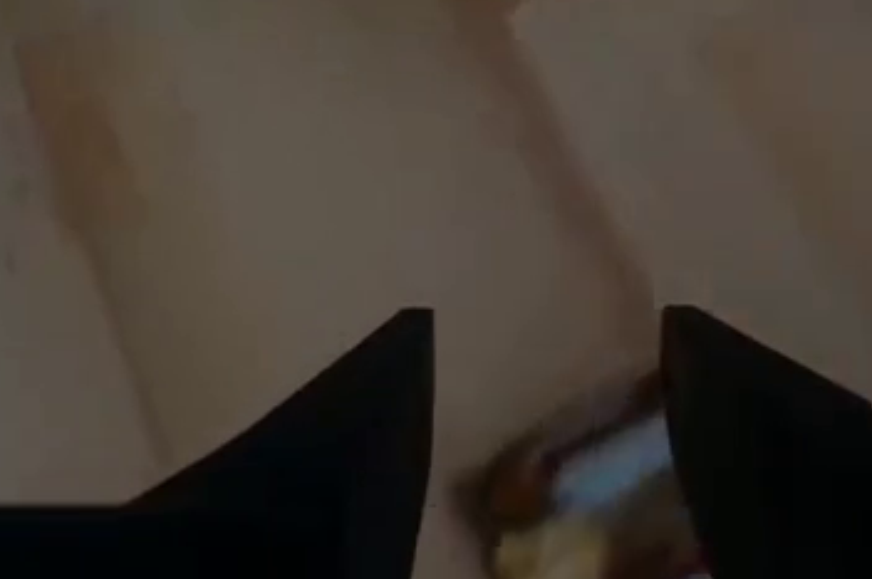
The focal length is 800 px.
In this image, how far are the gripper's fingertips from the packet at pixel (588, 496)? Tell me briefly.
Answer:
Something like 9.2 cm.
